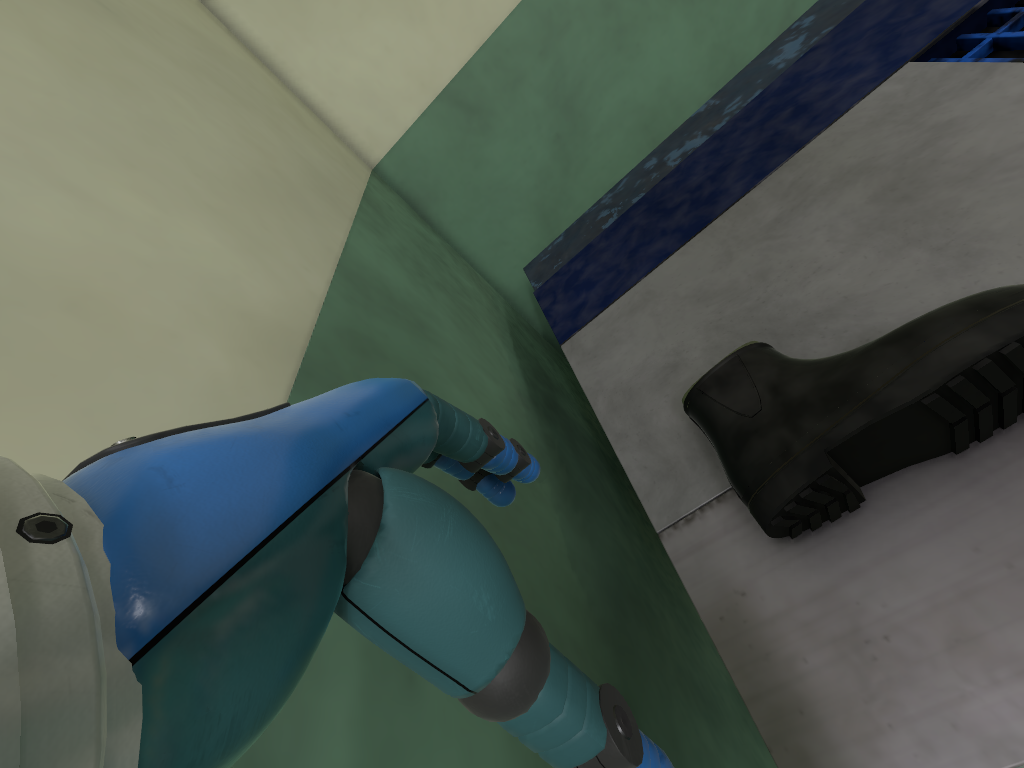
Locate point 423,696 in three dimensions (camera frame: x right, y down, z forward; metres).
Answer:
(-0.060, 0.213, 0.302)

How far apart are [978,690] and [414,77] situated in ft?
4.451

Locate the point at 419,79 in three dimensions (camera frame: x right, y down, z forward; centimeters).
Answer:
(-22.8, -74.9, 109.0)

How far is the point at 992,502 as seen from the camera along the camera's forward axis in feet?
1.114

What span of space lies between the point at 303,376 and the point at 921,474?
554 mm

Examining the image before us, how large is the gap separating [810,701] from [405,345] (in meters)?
0.573

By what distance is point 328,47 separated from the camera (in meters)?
1.024

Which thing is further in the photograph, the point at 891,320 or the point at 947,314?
the point at 891,320

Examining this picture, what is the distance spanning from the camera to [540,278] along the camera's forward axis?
108.0 cm

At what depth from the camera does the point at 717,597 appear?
1.402 feet

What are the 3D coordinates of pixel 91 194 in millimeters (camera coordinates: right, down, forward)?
(-344, -155, 362)

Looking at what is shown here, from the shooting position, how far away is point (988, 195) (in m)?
0.468

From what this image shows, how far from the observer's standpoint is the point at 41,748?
3.6 centimetres

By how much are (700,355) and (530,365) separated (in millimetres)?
597

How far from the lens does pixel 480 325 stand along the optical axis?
3.374ft

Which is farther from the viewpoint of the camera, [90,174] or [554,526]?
[554,526]

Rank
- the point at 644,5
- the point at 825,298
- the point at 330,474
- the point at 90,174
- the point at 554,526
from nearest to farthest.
the point at 330,474, the point at 90,174, the point at 825,298, the point at 554,526, the point at 644,5

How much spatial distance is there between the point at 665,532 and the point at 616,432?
16.3 cm

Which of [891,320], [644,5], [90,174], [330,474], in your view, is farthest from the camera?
[644,5]

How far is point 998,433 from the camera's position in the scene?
359 millimetres

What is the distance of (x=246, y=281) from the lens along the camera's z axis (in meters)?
0.449

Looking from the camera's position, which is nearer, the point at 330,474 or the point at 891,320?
the point at 330,474

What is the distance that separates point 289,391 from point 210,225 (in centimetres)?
21.8
